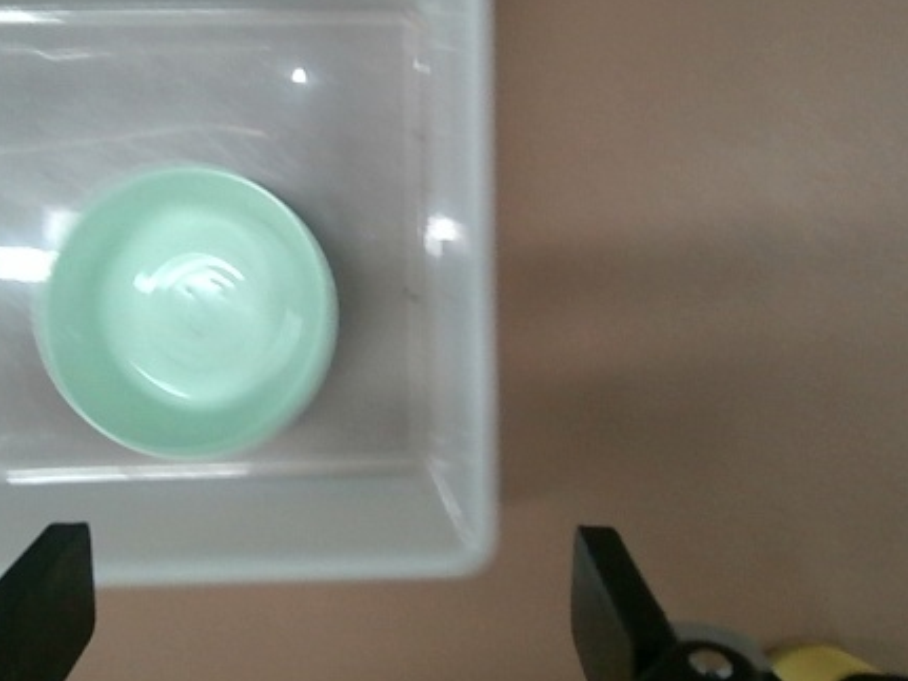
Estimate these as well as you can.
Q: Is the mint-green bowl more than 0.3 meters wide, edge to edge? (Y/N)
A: N
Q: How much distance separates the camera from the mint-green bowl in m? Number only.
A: 0.377
